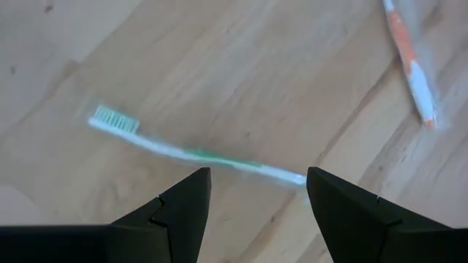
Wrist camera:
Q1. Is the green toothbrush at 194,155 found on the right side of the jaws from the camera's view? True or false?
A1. False.

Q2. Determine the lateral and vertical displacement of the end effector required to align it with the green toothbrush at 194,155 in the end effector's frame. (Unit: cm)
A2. Left by 4.4 centimetres, down by 2.6 centimetres.

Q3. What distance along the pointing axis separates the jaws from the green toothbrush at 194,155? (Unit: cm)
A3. About 7.6 centimetres.

